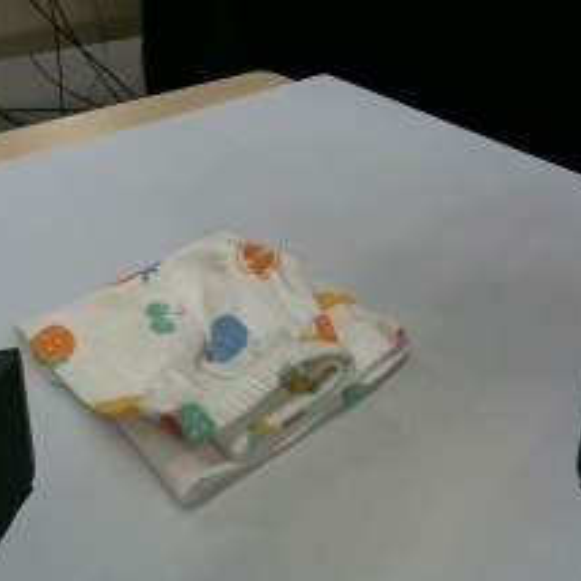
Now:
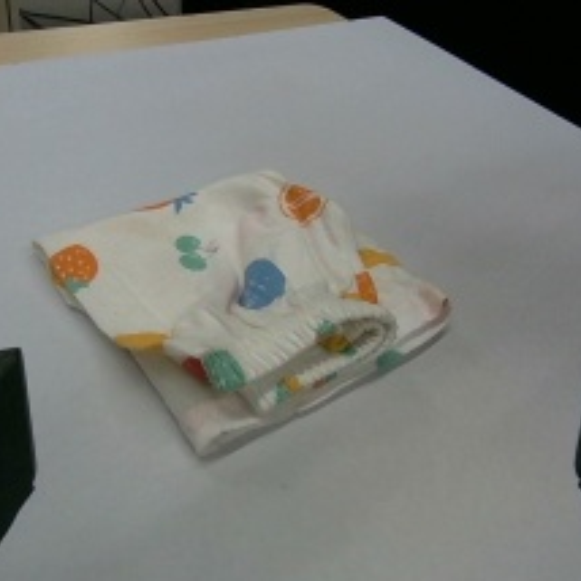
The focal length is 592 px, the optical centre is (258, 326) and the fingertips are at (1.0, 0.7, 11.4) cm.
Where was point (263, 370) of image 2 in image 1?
[231, 417]
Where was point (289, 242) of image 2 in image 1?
[249, 296]
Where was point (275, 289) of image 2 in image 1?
[239, 341]
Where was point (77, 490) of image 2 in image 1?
[71, 550]
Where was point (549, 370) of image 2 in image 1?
[511, 381]
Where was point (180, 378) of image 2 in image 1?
[159, 435]
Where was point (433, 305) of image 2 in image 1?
[390, 336]
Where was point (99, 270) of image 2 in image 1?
[76, 345]
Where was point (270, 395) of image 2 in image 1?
[242, 439]
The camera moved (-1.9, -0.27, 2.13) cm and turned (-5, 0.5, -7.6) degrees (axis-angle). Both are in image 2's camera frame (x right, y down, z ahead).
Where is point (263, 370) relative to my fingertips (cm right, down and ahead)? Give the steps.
Match in image 1: (231, 417)
Lens distortion: small
Corrected for the turn = (231, 417) rotated by (5, -0.5, 7.6) degrees = (218, 360)
Shift in x = 218 - 263 = -45 px
Pixels from centre = 218 - 258 = -40 px
Depth = (focal length × move right - pixels from centre × move ahead) / shift = (592 × (-1.9) - (-40) × 2.13) / (-45) = (-1124.8 - (-85.2)) / (-45) = -1039.6 / (-45) = 23.1 cm
Right of the camera = (x - centre x) × depth / focal length = (263 - 258) × 23.1 / 592 = 0.2 cm
Down from the camera = (y - centre y) × depth / focal length = (370 - 326) × 23.1 / 592 = 1.7 cm
Offset = (right, down, depth) - fingertips = (0.2, 1.7, 23.1) - (1.0, 0.7, 11.4) = (-0.8, 1.0, 11.7) cm
Between the fingers? no
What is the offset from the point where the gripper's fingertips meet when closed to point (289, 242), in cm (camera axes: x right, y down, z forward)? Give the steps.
Match in image 1: (249, 296)
Lens distortion: small
Corrected for the turn = (249, 296) rotated by (5, -0.5, 7.6) degrees = (251, 243)
Shift in x = 251 - 289 = -38 px
Pixels from centre = 251 - 258 = -7 px
Depth = (focal length × move right - pixels from centre × move ahead) / shift = (592 × (-1.9) - (-7) × 2.13) / (-38) = (-1124.8 - (-14.91)) / (-38) = -1109.89 / (-38) = 29.2 cm
Right of the camera = (x - centre x) × depth / focal length = (289 - 258) × 29.2 / 592 = 1.5 cm
Down from the camera = (y - centre y) × depth / focal length = (242 - 326) × 29.2 / 592 = -4.1 cm
Offset = (right, down, depth) - fingertips = (1.5, -4.1, 29.2) - (1.0, 0.7, 11.4) = (0.5, -4.8, 17.8) cm
Between the fingers? no
